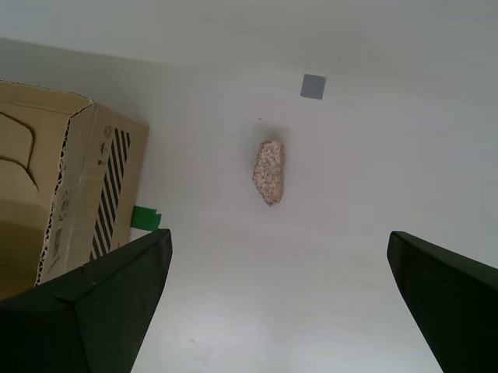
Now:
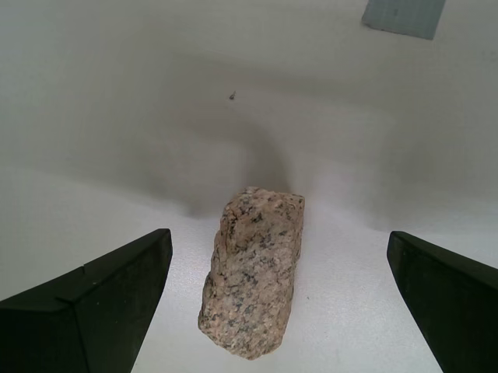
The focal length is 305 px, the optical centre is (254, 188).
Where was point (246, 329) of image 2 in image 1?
[267, 183]
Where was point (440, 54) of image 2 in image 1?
[325, 102]
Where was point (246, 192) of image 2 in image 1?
[266, 140]
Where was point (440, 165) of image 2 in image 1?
[330, 137]
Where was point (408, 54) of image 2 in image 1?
[315, 103]
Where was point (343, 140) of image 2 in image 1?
[297, 130]
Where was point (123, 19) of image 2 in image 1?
[225, 95]
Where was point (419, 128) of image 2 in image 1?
[322, 125]
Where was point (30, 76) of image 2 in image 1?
[192, 113]
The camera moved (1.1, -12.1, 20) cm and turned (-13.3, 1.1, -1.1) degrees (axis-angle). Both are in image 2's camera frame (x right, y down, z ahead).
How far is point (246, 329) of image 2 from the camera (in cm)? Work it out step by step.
In image 1: (267, 183)
Lens distortion: small
Without the rotation = (267, 183) rotated by (13.3, -1.1, 1.1) degrees = (262, 111)
Parallax in y = 111 - 329 = -218 px
Pixels from centre = 111 - 188 = -77 px
Depth = (focal length · move down - pixels from centre · move ahead) / parallax = (305 · (-12.1) - (-77) · 20) / (-218) = (-3690.5 - (-1540)) / (-218) = -2150.5 / (-218) = 9.9 cm
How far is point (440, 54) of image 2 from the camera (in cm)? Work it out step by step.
In image 1: (325, 102)
Lens distortion: small
Without the rotation = (325, 102) rotated by (13.3, -1.1, 1.1) degrees = (328, 21)
Parallax in x = 328 - 440 = -112 px
Pixels from centre = 328 - 254 = 74 px
Depth = (focal length · move right - pixels from centre · move ahead) / parallax = (305 · 1.1 - 74 · 20) / (-112) = (335.5 - 1480) / (-112) = -1144.5 / (-112) = 10.2 cm
